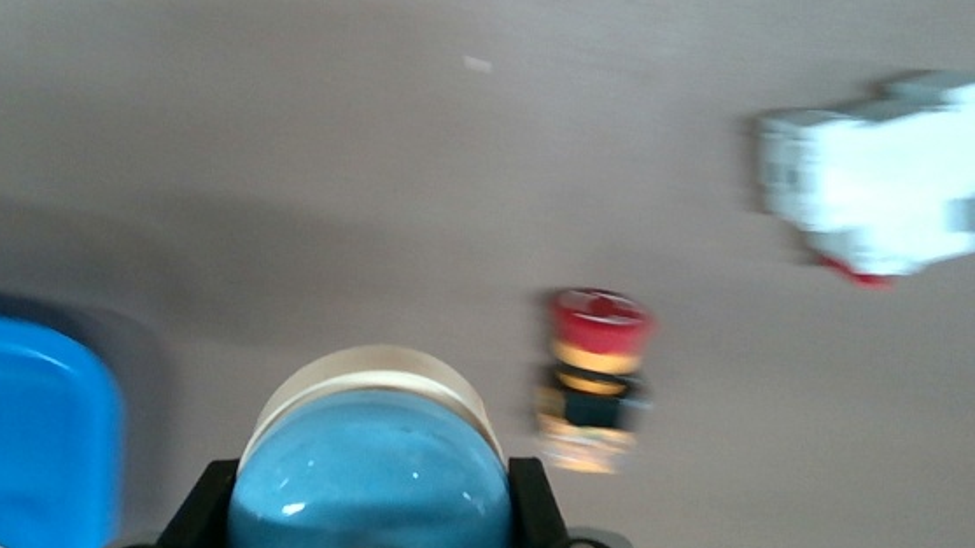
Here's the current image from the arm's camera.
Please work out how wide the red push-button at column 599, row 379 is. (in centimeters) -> 4.5
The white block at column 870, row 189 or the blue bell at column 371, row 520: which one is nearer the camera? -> blue bell
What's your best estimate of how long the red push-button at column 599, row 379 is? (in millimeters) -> 82
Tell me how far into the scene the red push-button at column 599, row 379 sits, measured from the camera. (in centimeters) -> 29.2
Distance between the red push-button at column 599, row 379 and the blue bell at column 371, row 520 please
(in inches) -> 7.6
